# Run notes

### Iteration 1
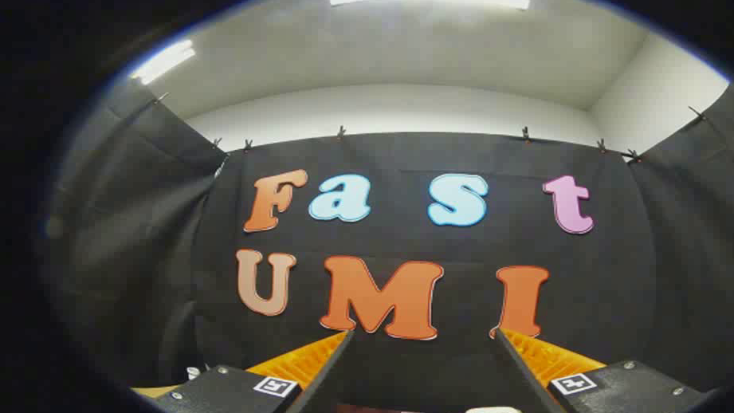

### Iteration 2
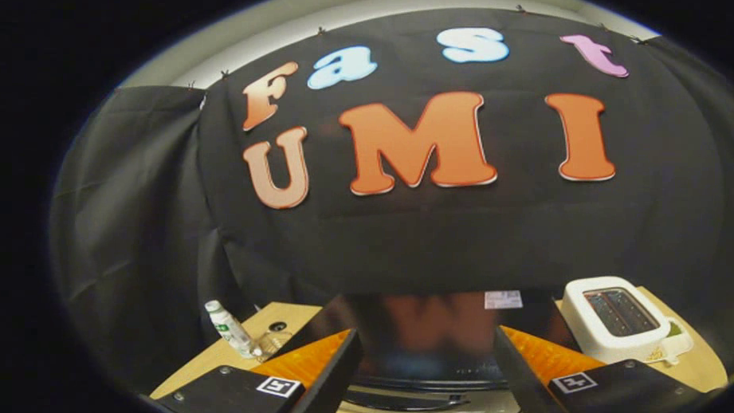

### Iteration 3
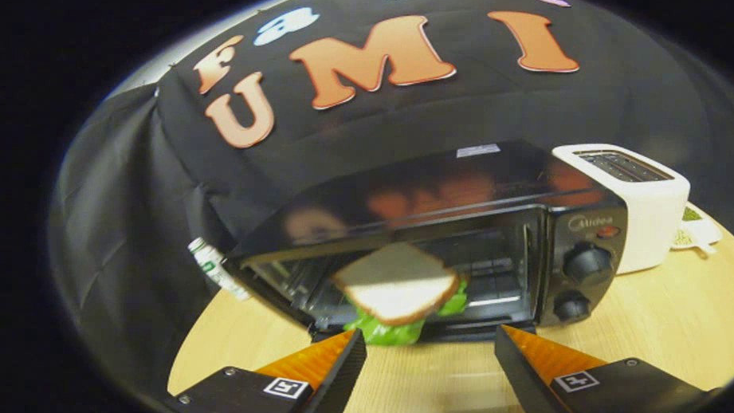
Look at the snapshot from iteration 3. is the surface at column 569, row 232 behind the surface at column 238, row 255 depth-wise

No.

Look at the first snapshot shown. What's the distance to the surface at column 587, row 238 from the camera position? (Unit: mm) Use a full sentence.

From the lens, the surface at column 587, row 238 is about 710 mm away.

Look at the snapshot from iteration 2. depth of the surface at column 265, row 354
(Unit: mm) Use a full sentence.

In camera coordinates, the surface at column 265, row 354 has a depth of 541 mm.

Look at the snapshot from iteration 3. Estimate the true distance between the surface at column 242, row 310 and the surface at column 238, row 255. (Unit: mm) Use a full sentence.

The straight-line distance between the surface at column 242, row 310 and the surface at column 238, row 255 is 410 mm.

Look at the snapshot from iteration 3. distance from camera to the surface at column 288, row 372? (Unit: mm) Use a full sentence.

The photo places the surface at column 288, row 372 at a depth of 88 mm.

